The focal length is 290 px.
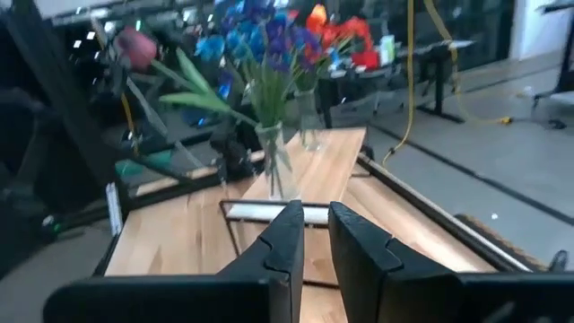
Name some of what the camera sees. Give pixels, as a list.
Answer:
- shelf (268,213)

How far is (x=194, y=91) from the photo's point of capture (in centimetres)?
43.5

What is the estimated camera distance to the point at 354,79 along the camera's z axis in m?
2.55

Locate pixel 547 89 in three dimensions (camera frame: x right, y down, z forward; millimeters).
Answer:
(2980, -841, 3355)

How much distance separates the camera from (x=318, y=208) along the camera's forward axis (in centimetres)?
48.4

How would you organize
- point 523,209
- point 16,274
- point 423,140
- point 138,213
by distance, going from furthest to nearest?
point 423,140
point 16,274
point 523,209
point 138,213

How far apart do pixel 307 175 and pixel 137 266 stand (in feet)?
1.48

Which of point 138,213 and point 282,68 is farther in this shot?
point 138,213

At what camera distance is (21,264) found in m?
2.27

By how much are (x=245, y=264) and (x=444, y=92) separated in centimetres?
389.7

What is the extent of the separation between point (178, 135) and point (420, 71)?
3.71 metres

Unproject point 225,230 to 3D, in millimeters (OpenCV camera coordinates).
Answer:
(-171, 175, 737)

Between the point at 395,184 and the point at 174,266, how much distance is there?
569mm

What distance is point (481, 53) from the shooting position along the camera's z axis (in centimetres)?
451.1

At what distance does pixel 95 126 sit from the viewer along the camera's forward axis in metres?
0.81

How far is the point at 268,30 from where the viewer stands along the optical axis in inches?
16.85

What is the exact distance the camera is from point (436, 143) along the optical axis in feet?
8.98

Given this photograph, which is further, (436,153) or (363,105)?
(363,105)
